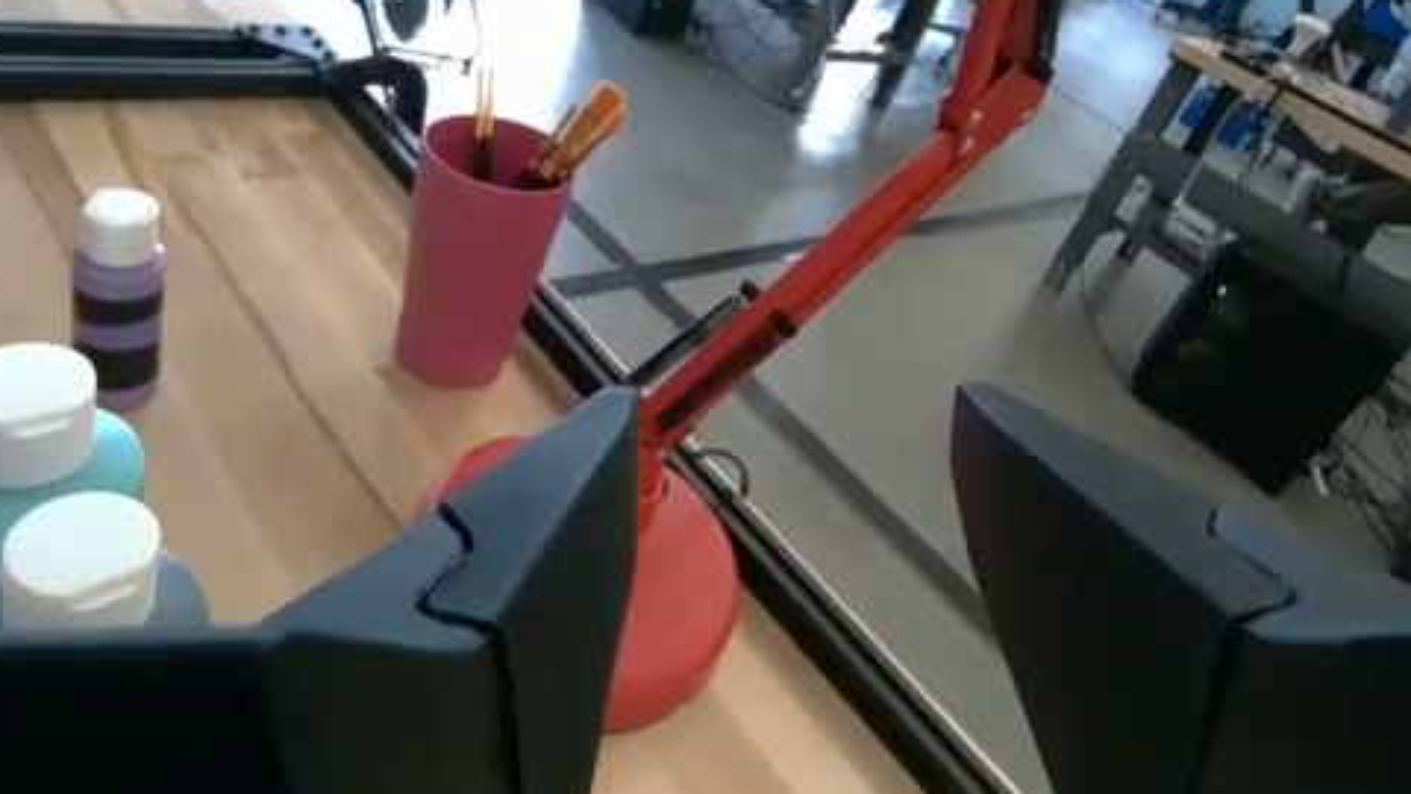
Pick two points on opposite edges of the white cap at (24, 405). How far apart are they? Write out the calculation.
Physical size ≈ 3.2 cm
Endpoints: (24, 345), (24, 486)
Size in pixels = 486 - 345 = 141 px
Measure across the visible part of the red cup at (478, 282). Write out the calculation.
Physical size ≈ 14.0 cm
Endpoints: (465, 387), (500, 122)
Size in pixels = sqrt((500 - 465)^2 + (387 - 122)^2) = 267 px
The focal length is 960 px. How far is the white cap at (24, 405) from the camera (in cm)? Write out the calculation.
Depth = focal length * physical size / size in pixels = 960 * 3.2 / 141 = 21.8 cm
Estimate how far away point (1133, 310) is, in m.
3.02
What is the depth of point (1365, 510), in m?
2.46
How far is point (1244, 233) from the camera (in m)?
2.50
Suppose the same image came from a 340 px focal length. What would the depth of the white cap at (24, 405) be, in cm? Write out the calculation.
Depth = focal length * physical size / size in pixels = 340 * 3.2 / 141 = 7.7 cm
